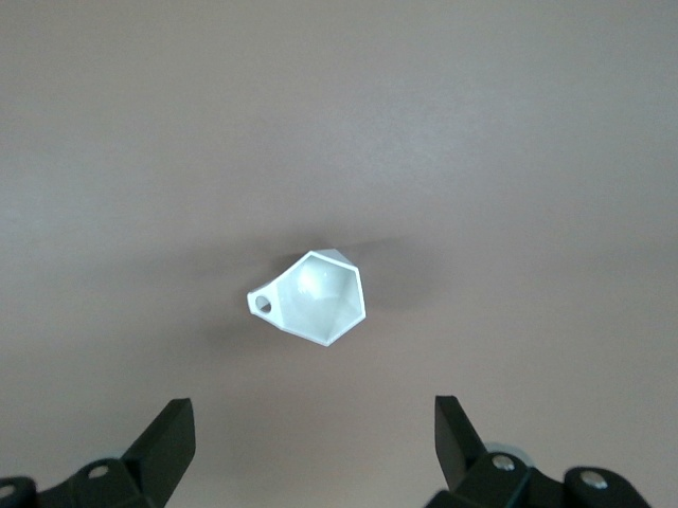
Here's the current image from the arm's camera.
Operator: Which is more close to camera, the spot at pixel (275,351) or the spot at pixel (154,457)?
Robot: the spot at pixel (154,457)
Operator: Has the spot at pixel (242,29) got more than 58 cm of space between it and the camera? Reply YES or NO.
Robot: NO
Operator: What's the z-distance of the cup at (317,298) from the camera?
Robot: 44.7 cm
